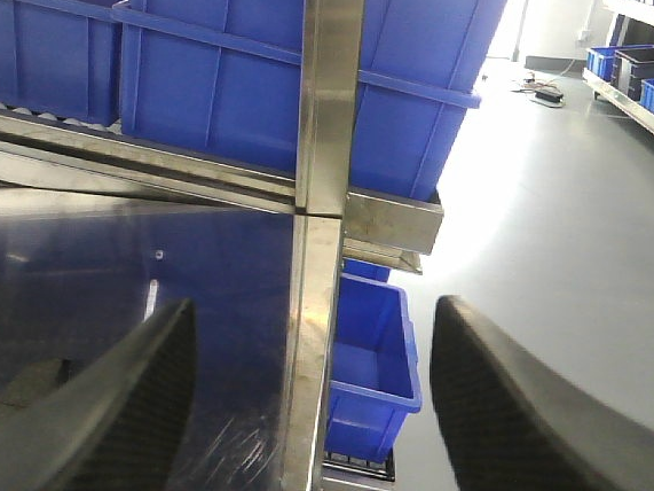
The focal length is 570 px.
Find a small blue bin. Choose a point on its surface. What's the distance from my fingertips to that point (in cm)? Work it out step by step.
Where the fingertips would meet: at (314, 339), depth ≈ 12.0 cm
Small blue bin: at (356, 419), depth ≈ 106.7 cm
Ahead = object depth − fingertip depth = 106.7 − 12.0 = 94.7 cm
Right of the fingertips ≈ 7.9 cm
Down from the fingertips ≈ 38.3 cm
Straight-line distance = √(ahead² + right² + down²) = √(94.7² + 7.9² + 38.3²) = 102.5 cm
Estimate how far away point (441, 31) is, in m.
0.705
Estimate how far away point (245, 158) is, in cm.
79.6
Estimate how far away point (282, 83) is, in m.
0.739
